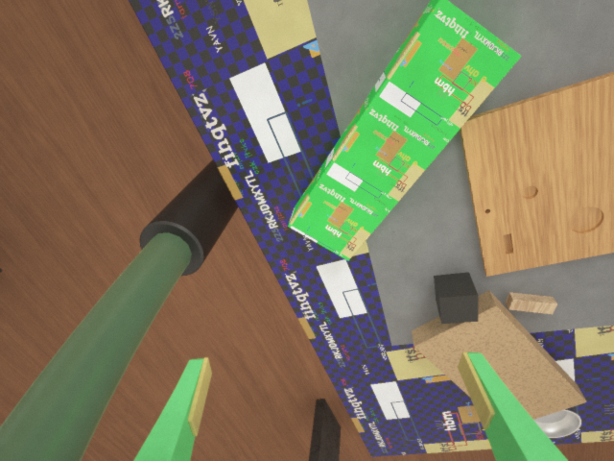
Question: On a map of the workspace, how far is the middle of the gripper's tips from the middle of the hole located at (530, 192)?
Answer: 20.2 cm

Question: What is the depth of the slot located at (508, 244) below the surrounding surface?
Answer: 0.6 cm

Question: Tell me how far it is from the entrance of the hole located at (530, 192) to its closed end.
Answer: 0.5 cm

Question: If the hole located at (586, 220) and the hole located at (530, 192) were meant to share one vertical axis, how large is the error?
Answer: 7.4 cm

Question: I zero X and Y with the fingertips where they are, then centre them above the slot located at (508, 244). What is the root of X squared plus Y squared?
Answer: 22.7 cm

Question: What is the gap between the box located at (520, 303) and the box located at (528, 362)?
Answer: 0.4 cm

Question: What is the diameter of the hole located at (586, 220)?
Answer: 3.3 cm

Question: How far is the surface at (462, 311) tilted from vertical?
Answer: 90°

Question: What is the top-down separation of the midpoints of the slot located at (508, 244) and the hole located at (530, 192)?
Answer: 6.8 cm

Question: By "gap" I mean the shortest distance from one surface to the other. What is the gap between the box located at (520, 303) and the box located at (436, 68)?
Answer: 21.5 cm

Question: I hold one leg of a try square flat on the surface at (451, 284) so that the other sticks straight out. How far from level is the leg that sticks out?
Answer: 0°

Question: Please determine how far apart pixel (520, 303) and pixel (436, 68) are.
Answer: 32.2 cm

